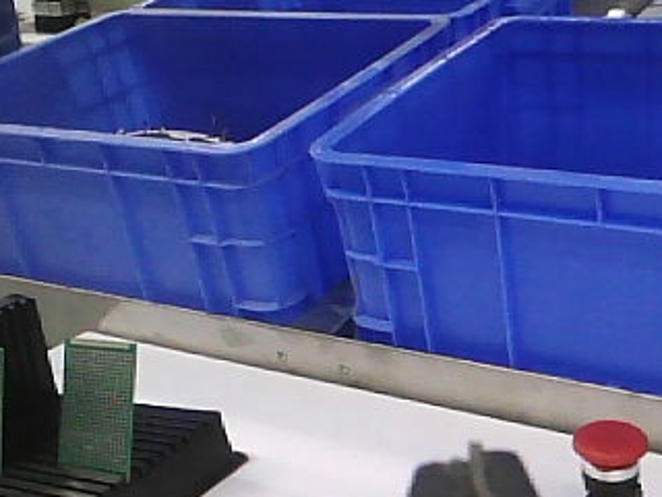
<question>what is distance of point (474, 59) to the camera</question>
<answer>85.8 cm, roughly.</answer>
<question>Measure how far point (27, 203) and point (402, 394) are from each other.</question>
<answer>Somewhere around 36.5 cm.</answer>
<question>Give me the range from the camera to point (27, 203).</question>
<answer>88.4 cm, roughly.</answer>
